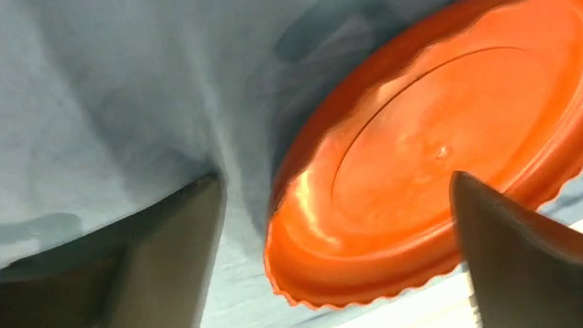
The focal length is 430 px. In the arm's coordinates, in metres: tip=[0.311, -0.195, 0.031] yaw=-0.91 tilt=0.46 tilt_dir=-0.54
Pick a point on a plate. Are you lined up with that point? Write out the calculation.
Plate: pixel (459, 150)
Where the gripper would land: (326, 167)
Offset right in the image ≈ 0.064 m
Offset up in the image ≈ -0.019 m, after correcting for the viewing angle (in raw pixels, the point is above the landing spot)
Image right, in the arm's axes = (cos(yaw), sin(yaw)) = (cos(-0.91), sin(-0.91)) = (0.614, -0.790)
Image up, in the arm's axes = (-sin(yaw), cos(yaw)) = (0.790, 0.614)
Move = offset right × image right + offset up × image up = 0.064 × (0.614, -0.790) + (-0.019) × (0.790, 0.614) = (0.024, -0.062) m
Target = tip + move = (0.311, -0.195) + (0.024, -0.062) = (0.335, -0.257) m
Distance to move = √(0.024² + (-0.062)²) = 0.066 m
Lined up (within 0.02 m)? 0.066 ≥ 0.02, so no
